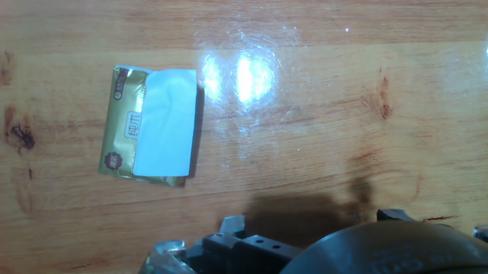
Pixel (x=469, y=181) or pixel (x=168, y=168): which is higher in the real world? pixel (x=168, y=168)
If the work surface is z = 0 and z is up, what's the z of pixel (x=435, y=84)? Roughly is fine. around 0.00 m
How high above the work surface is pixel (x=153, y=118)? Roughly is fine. around 0.06 m
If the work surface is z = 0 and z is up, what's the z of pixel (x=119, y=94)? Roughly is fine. around 0.06 m
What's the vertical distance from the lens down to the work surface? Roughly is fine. around 0.43 m
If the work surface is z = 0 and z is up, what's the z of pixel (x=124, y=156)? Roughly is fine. around 0.06 m
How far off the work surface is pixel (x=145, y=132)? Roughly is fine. around 0.06 m
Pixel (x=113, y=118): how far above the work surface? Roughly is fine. around 0.06 m
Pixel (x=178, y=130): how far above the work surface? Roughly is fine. around 0.06 m
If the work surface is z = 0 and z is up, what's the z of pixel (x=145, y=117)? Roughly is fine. around 0.06 m
